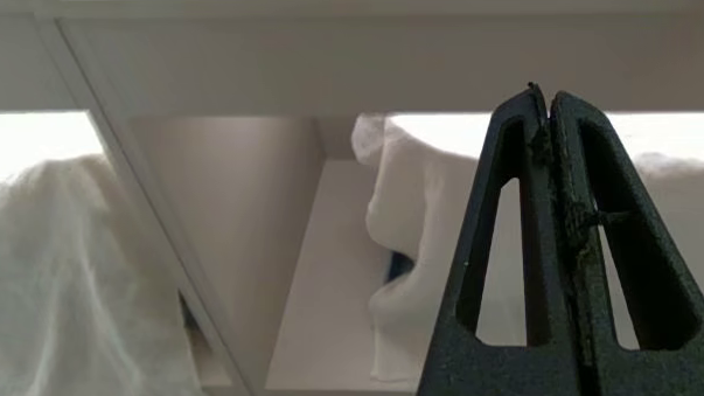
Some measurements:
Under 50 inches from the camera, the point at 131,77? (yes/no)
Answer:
Yes.
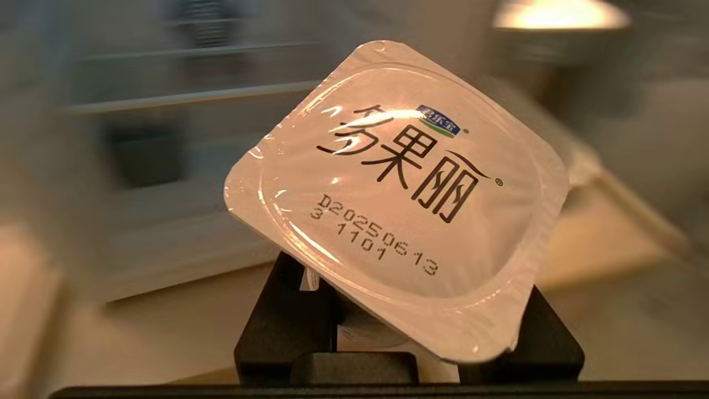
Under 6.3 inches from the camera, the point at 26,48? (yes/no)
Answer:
No.
